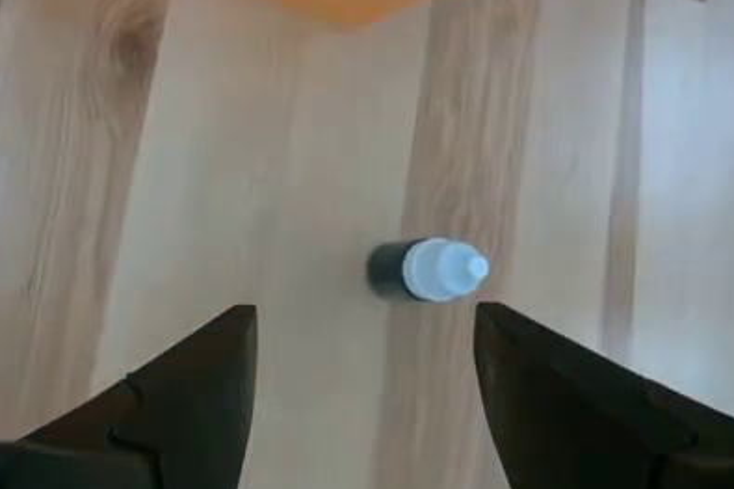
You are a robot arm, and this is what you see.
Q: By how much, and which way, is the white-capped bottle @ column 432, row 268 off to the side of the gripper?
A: The lateral move that lines the hand up with the white-capped bottle @ column 432, row 268 is 2.1 centimeters to the right.
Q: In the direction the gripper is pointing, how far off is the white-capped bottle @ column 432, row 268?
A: Counting only the direction the gripper points, the white-capped bottle @ column 432, row 268 is ahead of the jaw tips by 5.4 centimeters.
